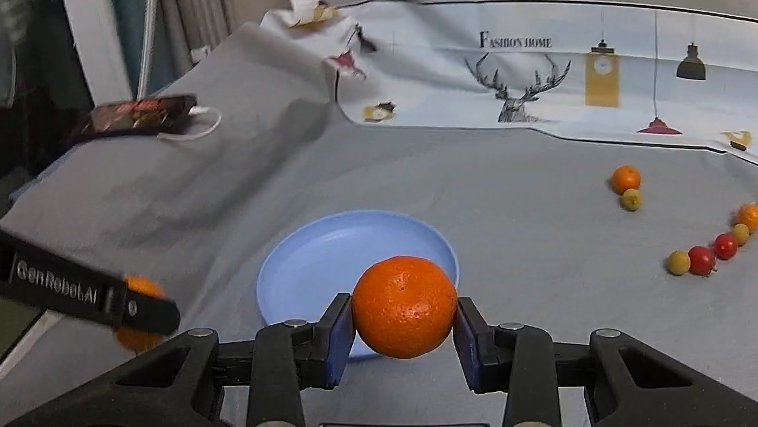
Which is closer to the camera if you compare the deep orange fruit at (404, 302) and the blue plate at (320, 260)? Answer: the deep orange fruit
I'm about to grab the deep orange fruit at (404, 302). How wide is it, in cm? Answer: approx. 3.1 cm
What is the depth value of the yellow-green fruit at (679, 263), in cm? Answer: approx. 38.4 cm
